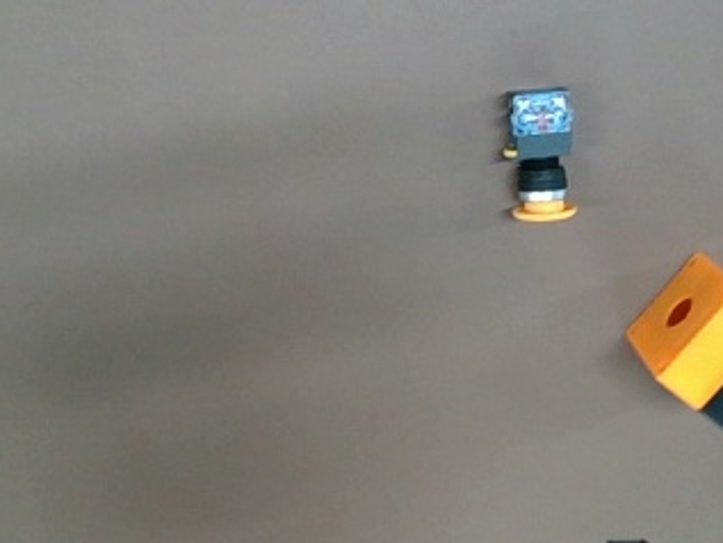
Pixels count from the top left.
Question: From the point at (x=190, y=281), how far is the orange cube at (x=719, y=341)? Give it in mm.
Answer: 322 mm

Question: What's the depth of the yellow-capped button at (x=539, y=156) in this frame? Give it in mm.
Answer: 509 mm

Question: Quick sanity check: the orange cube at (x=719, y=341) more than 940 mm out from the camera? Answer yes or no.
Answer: no

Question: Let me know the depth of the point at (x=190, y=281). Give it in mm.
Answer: 569 mm

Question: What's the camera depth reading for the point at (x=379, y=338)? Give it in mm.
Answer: 577 mm

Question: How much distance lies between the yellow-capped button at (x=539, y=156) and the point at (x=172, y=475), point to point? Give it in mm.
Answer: 326 mm

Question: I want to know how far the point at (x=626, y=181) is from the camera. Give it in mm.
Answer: 541 mm

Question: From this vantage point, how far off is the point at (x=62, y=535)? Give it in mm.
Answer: 627 mm

